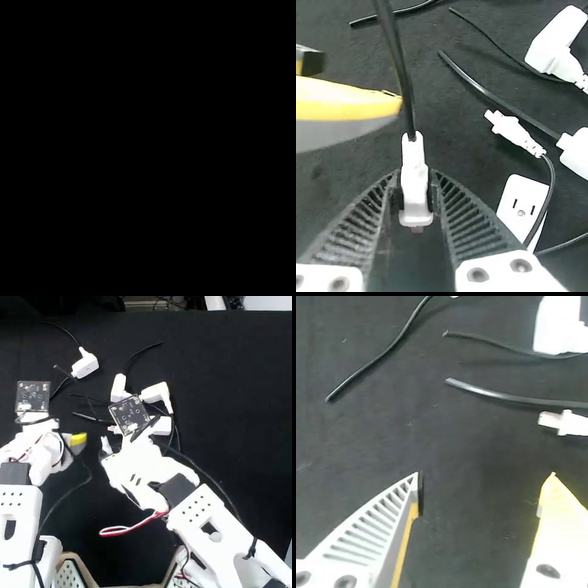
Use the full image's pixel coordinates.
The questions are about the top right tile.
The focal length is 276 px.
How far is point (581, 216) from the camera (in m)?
0.19
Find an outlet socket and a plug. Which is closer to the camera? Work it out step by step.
Outlet socket: pixel (522, 203), depth ~ 18.6 cm
Plug: pixel (413, 182), depth ~ 11.8 cm
Compare the depths: 11.8 < 18.6
Closer to the camera: plug
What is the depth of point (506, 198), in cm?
19.3
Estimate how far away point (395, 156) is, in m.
0.23
